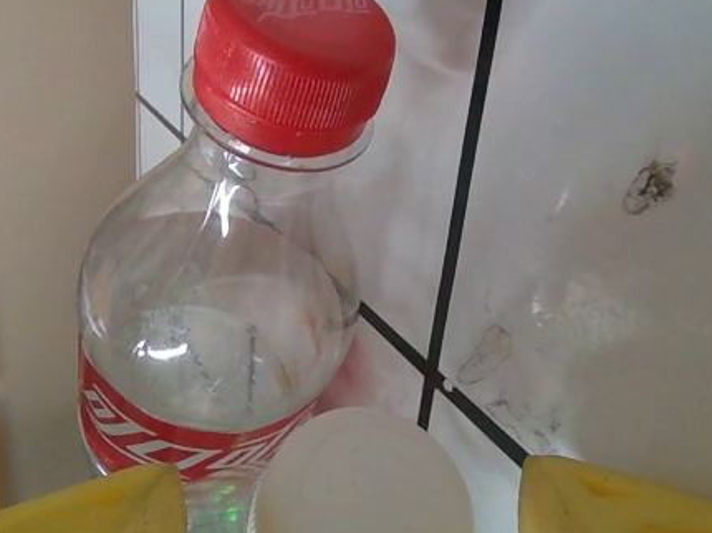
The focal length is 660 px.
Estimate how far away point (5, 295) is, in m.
0.47
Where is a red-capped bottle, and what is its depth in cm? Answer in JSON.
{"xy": [221, 295], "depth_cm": 12.8}
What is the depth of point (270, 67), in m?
0.09
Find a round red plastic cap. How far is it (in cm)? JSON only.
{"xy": [293, 55], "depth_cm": 9.0}
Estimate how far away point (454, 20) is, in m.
0.12
